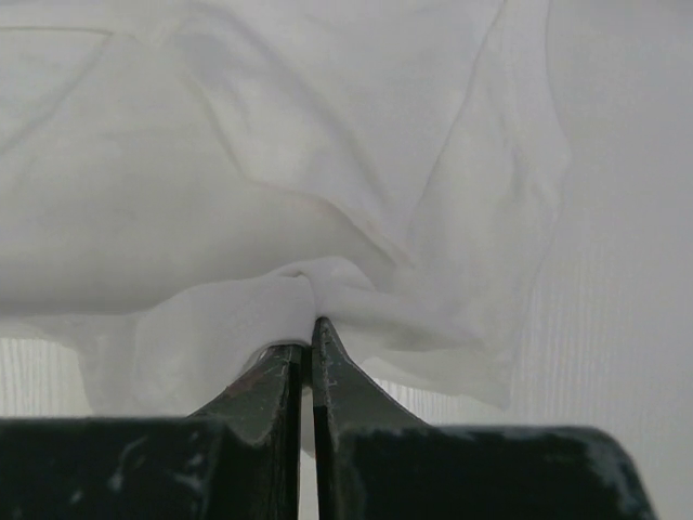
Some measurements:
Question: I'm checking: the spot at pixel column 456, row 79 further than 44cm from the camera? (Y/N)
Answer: N

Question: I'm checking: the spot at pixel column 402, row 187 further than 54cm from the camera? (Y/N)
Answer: N

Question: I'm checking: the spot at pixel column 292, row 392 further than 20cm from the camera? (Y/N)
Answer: N

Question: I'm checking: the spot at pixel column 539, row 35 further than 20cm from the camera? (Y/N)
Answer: Y

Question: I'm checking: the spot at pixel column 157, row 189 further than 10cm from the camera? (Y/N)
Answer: Y

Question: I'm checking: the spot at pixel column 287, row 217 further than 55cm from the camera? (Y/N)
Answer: N

